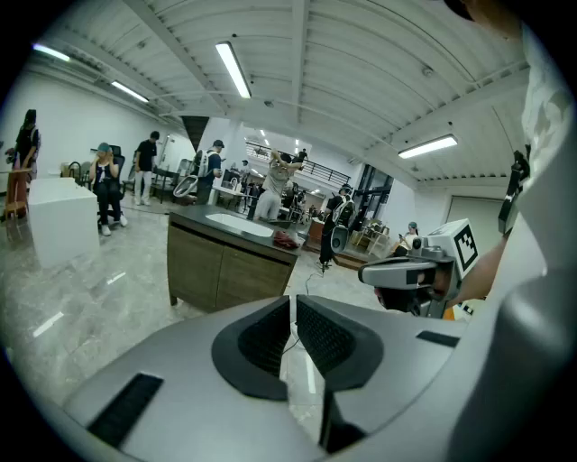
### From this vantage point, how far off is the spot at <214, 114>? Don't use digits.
Two hundred seventy-six centimetres

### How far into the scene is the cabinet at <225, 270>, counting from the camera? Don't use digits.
Seventy-one centimetres

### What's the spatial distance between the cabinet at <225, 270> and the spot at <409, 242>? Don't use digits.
Three hundred twenty-five centimetres

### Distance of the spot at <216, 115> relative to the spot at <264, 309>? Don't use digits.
Four hundred sixty centimetres

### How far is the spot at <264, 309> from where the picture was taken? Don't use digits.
Eight centimetres

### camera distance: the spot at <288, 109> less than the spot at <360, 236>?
Yes

